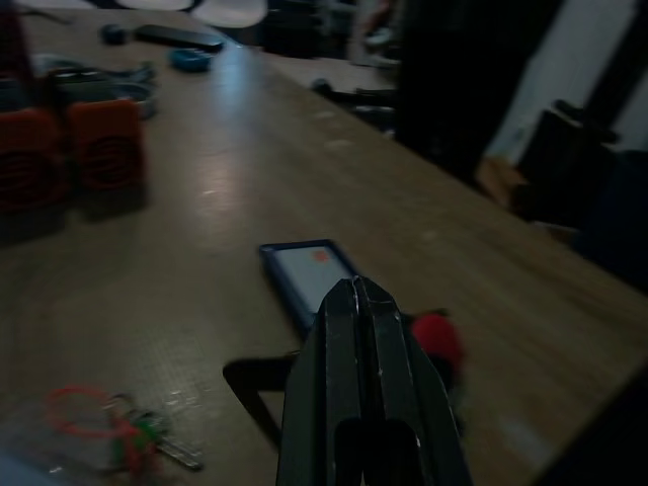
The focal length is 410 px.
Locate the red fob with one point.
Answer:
(437, 338)

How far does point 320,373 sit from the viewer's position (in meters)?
0.07

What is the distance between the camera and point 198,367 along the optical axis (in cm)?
24.9

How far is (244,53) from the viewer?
0.79m

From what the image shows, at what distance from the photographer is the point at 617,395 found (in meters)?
0.27

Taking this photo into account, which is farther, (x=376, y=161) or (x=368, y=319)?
(x=376, y=161)

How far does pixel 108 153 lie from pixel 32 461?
25.0 cm

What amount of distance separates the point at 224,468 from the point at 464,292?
0.22 m

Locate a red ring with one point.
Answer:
[115, 432]

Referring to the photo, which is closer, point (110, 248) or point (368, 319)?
point (368, 319)

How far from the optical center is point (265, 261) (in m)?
0.31

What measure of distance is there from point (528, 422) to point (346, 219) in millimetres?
225

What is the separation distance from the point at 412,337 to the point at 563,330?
0.29m

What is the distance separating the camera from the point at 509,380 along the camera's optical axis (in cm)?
27.0

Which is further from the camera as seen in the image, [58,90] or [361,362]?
[58,90]

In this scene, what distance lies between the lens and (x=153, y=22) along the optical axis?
2.733 ft

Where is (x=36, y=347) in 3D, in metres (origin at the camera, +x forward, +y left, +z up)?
(0.245, 0.174, -0.062)

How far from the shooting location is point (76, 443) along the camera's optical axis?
8.05 inches

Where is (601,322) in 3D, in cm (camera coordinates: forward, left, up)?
(32.5, -22.8, -6.2)
